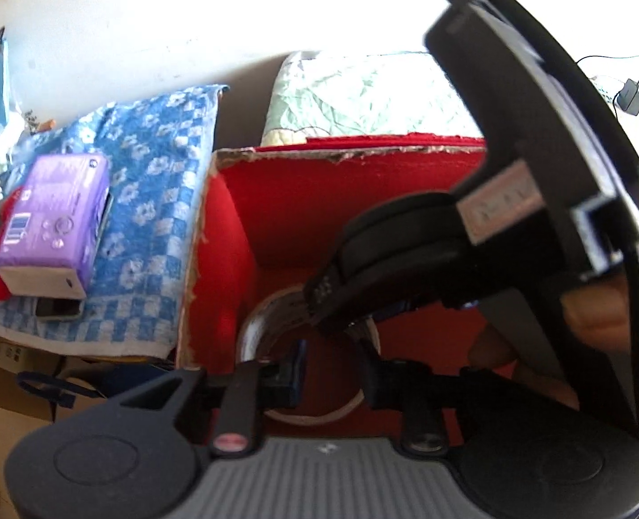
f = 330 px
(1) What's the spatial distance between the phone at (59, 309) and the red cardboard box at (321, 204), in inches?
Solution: The estimated distance from the red cardboard box at (321, 204) to the phone at (59, 309) is 11.2 in.
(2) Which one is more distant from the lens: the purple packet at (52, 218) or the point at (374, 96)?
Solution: Of the purple packet at (52, 218) and the point at (374, 96), the more distant from the viewpoint is the point at (374, 96).
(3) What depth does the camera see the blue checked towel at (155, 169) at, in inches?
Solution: Relative to the camera, the blue checked towel at (155, 169) sits at a depth of 14.2 in.
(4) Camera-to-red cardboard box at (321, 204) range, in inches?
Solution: From the viewpoint of this photo, the red cardboard box at (321, 204) is 7.6 in away.
